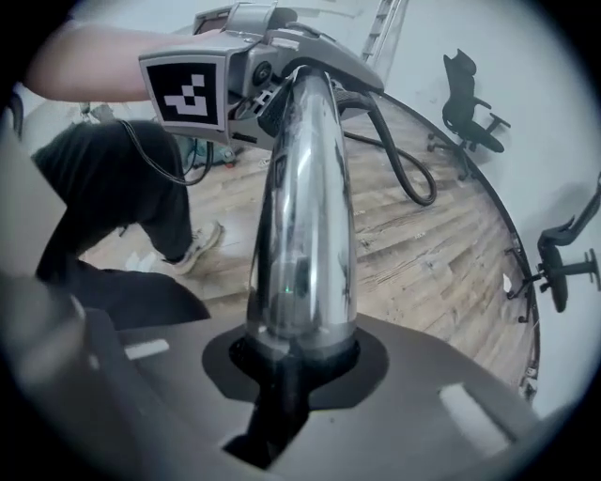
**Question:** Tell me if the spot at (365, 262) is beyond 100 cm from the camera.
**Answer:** nope

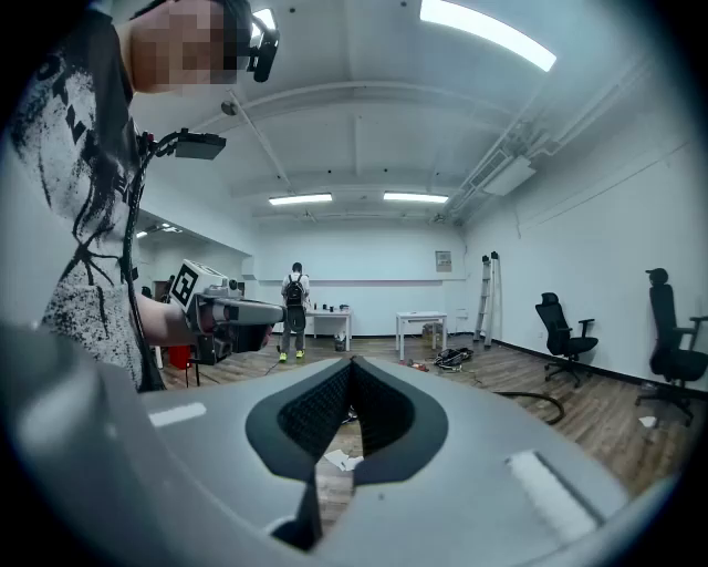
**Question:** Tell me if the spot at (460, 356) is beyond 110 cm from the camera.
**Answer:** yep

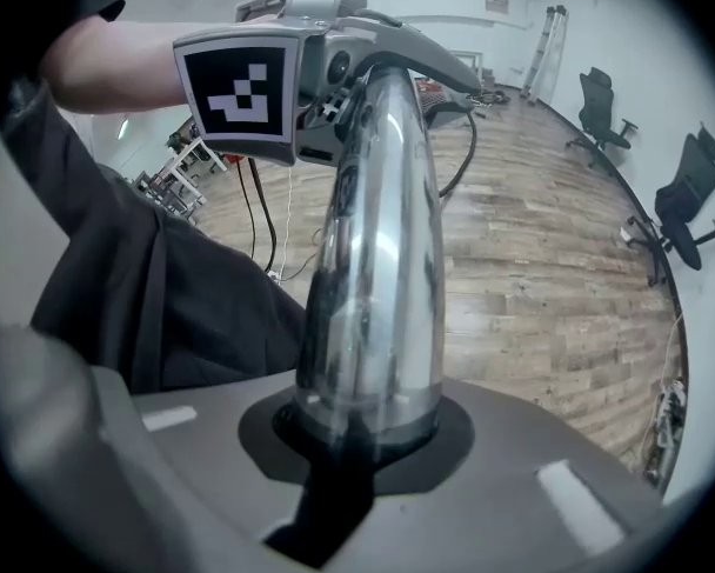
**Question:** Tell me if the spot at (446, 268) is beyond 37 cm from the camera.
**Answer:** yep

